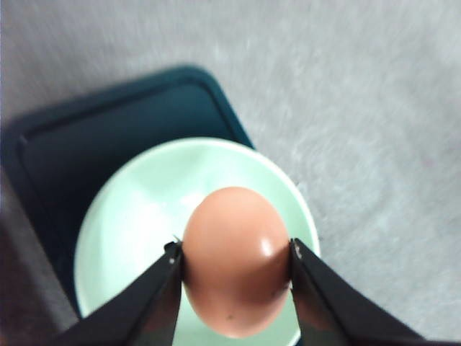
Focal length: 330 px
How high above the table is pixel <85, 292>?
Its height is 57 mm.
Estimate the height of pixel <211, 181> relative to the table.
It's 29 mm up.
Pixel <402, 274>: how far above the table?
Its height is 0 mm.
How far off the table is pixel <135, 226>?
Its height is 18 mm.
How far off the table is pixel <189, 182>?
Its height is 25 mm.
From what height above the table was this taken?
It's 244 mm up.
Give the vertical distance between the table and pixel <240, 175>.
Its height is 43 mm.
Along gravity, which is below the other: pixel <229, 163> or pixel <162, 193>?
It's pixel <162, 193>.
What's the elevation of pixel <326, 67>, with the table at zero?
Its height is 0 mm.
